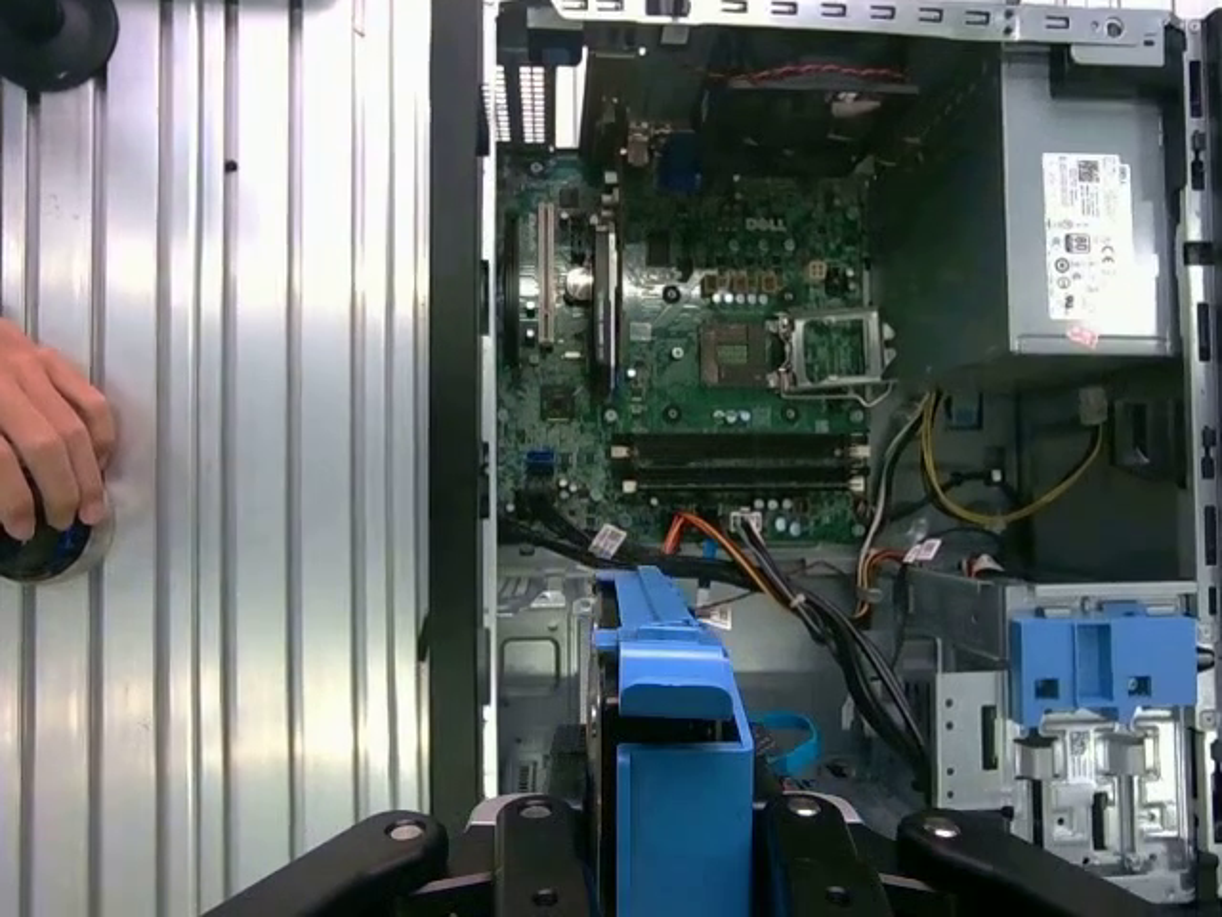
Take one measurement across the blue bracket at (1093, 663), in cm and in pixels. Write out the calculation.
True size ≈ 8.3 cm
Opposite edges: (1011, 667), (1195, 659)
Apparent size = sqrt((1195 - 1011)^2 + (667 - 659)^2) = 184 px
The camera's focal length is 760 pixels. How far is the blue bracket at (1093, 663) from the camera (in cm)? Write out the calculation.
Depth = focal length * true size / apparent size = 760 * 8.3 / 184 = 34.3 cm
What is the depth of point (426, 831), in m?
0.105
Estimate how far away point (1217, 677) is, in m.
0.336
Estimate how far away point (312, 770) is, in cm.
46.6
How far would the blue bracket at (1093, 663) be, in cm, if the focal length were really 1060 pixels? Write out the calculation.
Depth = focal length * true size / apparent size = 1060 * 8.3 / 184 = 47.8 cm
